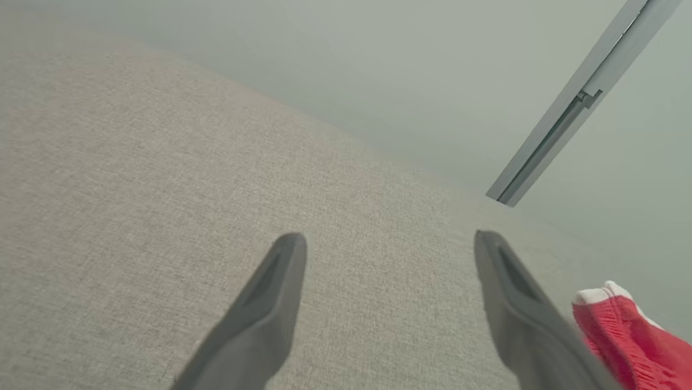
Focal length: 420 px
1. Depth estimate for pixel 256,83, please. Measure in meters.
0.706 meters.
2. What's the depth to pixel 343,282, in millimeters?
245 millimeters.
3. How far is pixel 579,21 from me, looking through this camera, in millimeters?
623 millimeters.
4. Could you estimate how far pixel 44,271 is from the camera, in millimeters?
189 millimeters.
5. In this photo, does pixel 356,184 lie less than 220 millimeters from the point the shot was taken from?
No.
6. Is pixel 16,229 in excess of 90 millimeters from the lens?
Yes.
